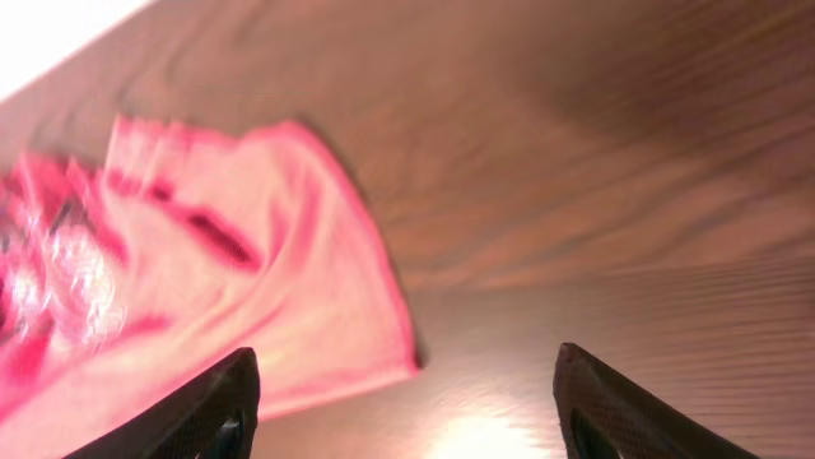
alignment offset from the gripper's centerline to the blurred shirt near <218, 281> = 16 centimetres left, then 12 centimetres down
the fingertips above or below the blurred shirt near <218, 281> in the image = below
